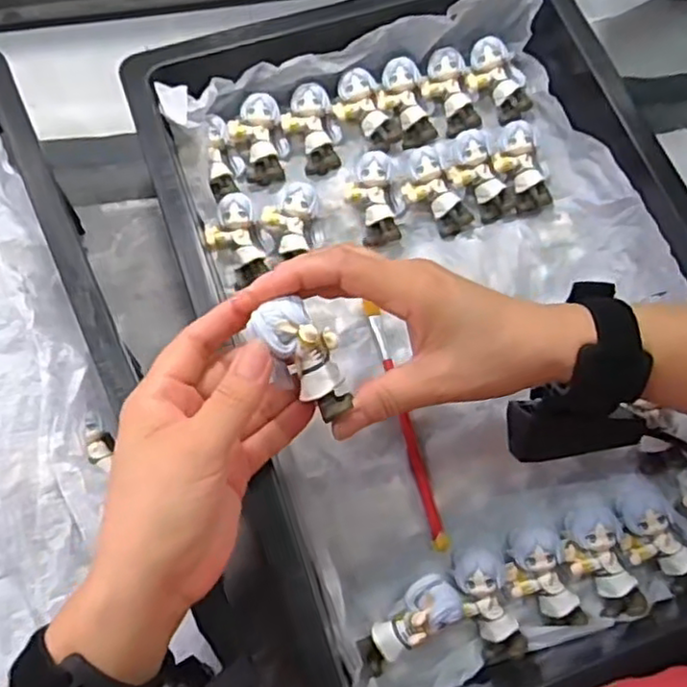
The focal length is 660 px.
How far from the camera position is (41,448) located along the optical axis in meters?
0.40

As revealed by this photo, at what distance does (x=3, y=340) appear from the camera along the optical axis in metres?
0.41

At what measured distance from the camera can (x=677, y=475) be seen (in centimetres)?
39.3

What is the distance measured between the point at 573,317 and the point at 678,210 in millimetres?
139

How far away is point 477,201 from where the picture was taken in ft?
1.54

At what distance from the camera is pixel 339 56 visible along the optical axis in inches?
18.12

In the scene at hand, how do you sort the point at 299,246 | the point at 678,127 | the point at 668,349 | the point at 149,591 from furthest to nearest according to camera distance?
the point at 678,127 → the point at 299,246 → the point at 668,349 → the point at 149,591

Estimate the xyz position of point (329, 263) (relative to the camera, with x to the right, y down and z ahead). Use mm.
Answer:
(-6, -35, 292)

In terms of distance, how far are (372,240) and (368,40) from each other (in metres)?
0.14

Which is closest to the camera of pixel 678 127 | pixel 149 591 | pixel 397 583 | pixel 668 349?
pixel 149 591

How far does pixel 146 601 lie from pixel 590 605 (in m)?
0.26

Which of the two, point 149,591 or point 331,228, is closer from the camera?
point 149,591

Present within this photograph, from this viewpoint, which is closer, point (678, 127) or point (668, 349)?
point (668, 349)

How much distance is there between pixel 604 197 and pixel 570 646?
286 mm

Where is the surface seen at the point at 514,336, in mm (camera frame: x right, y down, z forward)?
(81, -3, 309)

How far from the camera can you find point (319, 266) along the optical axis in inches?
11.49

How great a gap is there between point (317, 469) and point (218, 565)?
114 mm

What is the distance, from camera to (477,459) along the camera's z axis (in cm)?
39.9

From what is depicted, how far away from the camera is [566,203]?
18.16 inches

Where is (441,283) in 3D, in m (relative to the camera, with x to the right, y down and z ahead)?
(0.045, -0.027, 0.303)

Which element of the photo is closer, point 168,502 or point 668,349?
point 168,502

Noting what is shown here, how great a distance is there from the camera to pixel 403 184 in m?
0.46

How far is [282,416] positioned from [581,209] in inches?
10.69
